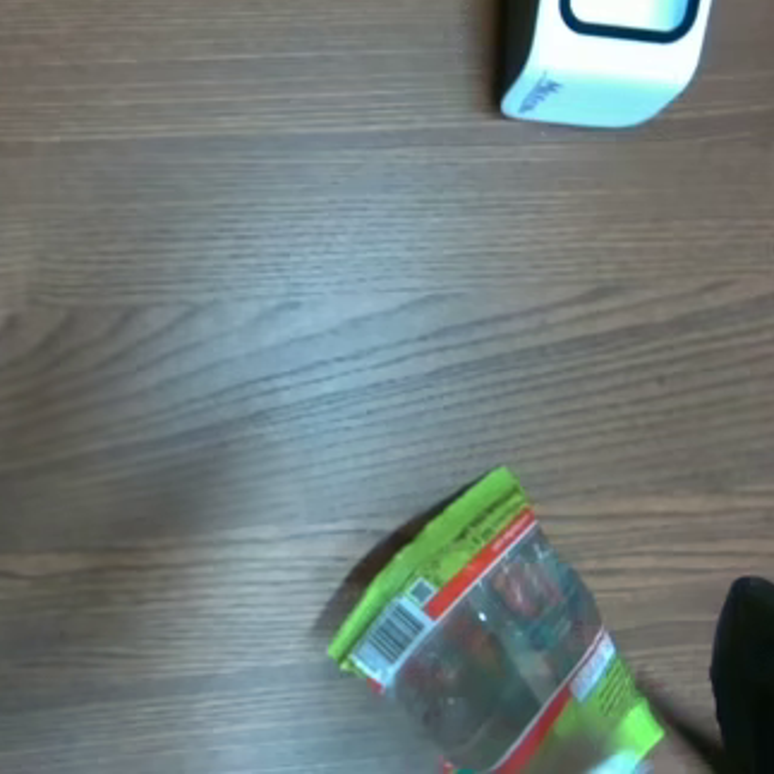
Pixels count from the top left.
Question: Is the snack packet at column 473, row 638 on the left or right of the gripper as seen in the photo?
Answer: Right

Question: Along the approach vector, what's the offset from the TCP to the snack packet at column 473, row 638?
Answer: Around 196 mm

